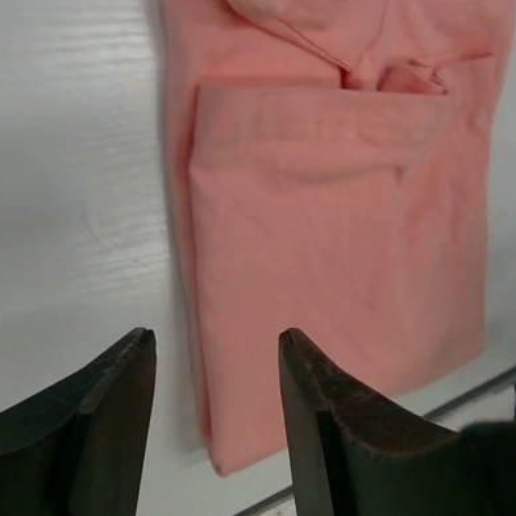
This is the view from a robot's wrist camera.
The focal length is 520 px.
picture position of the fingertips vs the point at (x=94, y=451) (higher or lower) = higher
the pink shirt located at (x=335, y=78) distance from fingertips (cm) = 15.7
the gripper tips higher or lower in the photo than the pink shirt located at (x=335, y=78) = lower
